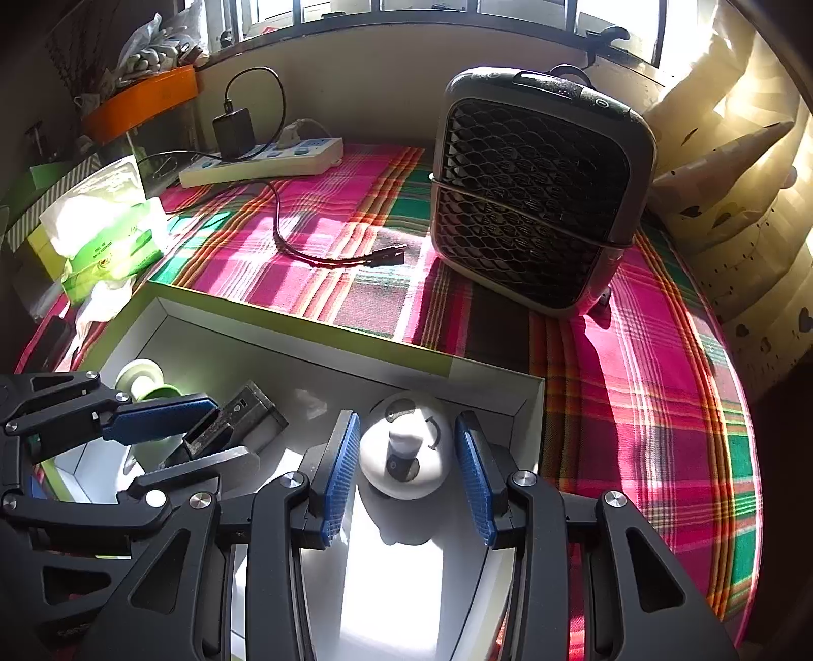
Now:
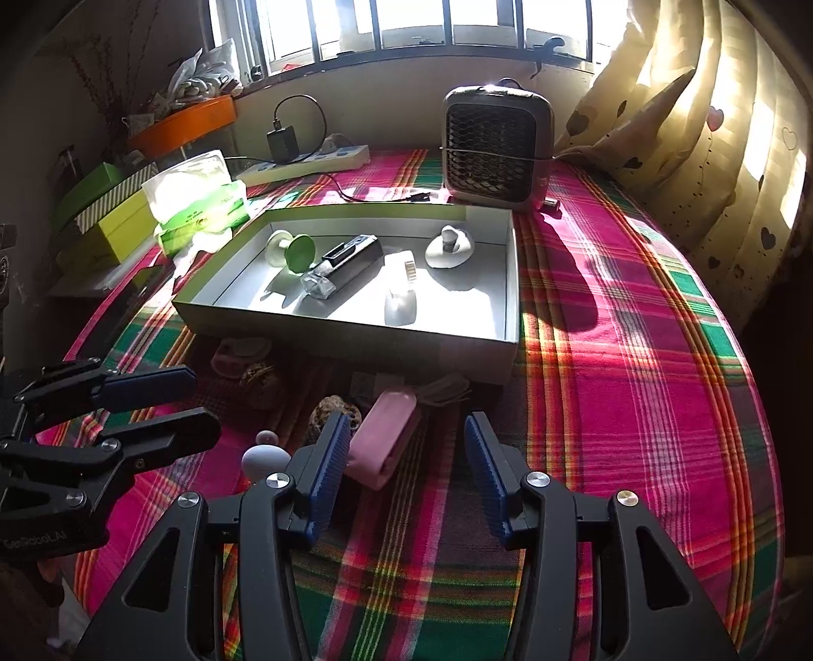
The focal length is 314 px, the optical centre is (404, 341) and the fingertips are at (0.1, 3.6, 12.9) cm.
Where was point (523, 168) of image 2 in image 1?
[579, 253]
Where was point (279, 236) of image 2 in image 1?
[138, 368]
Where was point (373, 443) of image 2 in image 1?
out of view
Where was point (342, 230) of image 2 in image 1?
[247, 337]
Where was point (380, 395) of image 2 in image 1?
out of view
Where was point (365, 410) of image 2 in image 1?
out of view
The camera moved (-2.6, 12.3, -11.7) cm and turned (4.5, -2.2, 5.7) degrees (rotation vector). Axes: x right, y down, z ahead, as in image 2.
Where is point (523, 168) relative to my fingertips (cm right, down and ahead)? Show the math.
Same point in image 1: (579, 253)
Lens distortion: too large to triangulate
Estimated depth ≈ 24.9 cm
Right of the camera ≈ 11.2 cm
Down from the camera ≈ -16.4 cm
Offset = (right, down, depth) − fingertips = (11.2, -16.4, 24.9) − (0.1, 3.6, 12.9) = (11.1, -20.0, 12.0) cm
Would closing now pinch that exact spot? no
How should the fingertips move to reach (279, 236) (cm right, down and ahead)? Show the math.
Same point in image 1: (138, 368)
Lens distortion: too large to triangulate
Estimated depth ≈ 24.1 cm
Right of the camera ≈ -10.6 cm
Down from the camera ≈ -8.9 cm
Offset = (right, down, depth) − fingertips = (-10.6, -8.9, 24.1) − (0.1, 3.6, 12.9) = (-10.7, -12.5, 11.2) cm
Would closing now pinch that exact spot? no
